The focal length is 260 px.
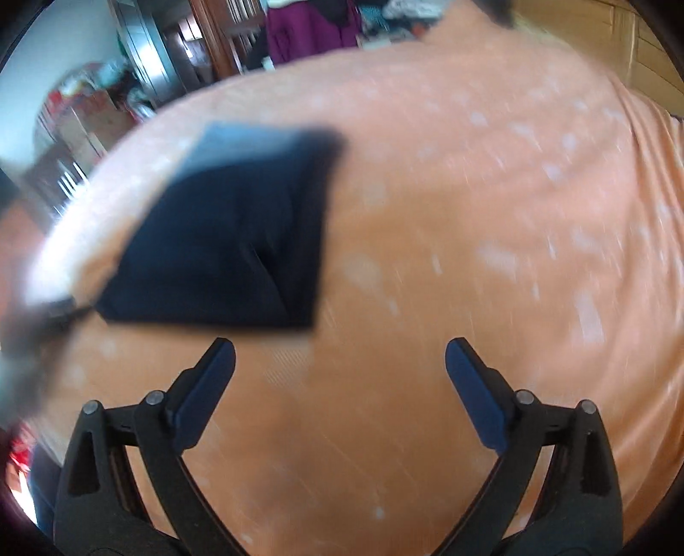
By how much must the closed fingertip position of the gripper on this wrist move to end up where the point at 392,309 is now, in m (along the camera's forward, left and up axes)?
(0.018, -0.031, 0.017)

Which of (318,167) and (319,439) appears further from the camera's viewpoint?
(318,167)

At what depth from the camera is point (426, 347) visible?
12.9 centimetres

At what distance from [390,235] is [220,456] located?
0.580 feet

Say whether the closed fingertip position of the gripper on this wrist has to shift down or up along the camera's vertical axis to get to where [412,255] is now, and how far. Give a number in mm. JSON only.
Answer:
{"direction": "up", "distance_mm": 48}

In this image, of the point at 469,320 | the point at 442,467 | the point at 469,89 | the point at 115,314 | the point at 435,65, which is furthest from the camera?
the point at 435,65

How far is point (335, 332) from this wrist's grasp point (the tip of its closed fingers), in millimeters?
17

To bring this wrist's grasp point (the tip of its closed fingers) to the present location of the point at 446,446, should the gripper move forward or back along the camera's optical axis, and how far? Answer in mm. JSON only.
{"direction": "back", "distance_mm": 34}

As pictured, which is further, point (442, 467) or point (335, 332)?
point (335, 332)

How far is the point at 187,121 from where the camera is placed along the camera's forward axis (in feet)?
2.016

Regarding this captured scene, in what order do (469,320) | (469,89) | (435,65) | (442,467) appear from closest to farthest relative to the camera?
(442,467), (469,320), (469,89), (435,65)

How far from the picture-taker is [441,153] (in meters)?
0.228

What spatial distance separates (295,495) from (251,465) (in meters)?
0.027

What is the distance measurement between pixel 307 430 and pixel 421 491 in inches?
2.50

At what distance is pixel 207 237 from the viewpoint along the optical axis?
0.203 metres

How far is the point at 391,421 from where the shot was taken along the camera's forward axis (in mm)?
109

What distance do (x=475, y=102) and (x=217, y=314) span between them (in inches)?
15.79

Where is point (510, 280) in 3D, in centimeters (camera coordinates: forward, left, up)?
(13.6, -10.6, -0.4)

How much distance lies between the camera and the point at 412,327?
138mm

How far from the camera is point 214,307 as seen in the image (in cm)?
16.6

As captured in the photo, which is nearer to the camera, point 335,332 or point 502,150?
point 335,332

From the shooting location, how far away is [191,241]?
205 mm

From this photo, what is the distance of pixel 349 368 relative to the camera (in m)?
0.131

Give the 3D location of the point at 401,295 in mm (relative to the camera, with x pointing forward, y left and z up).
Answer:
(151, -38, -13)

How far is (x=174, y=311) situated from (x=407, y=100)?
40.0 cm

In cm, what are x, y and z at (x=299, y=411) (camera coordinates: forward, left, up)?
(12.0, 1.9, -6.9)

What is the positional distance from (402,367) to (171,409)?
10.6cm
